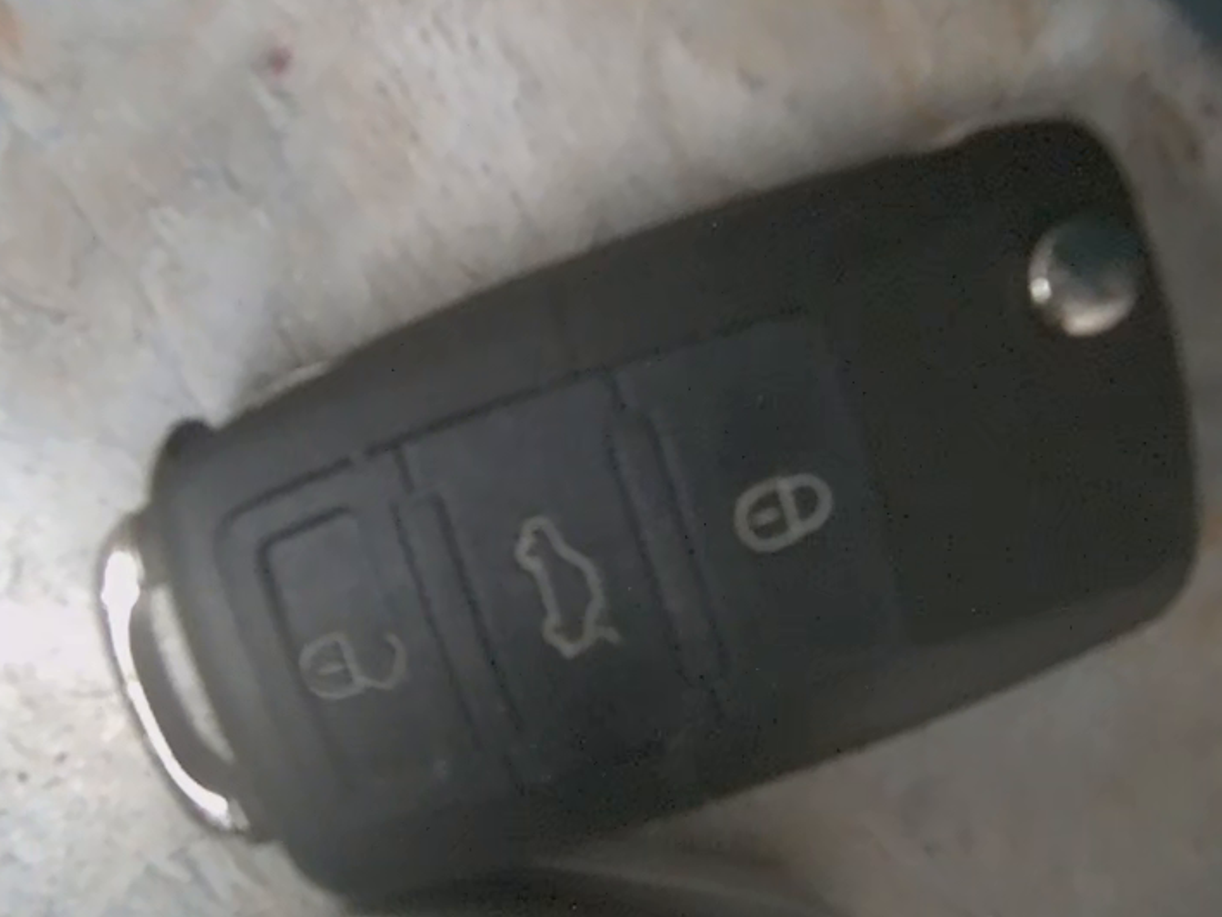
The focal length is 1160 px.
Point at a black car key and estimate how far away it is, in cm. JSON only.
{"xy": [772, 477], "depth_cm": 7.0}
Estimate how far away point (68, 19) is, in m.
0.077
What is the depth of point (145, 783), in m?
0.090
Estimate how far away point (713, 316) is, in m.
0.068
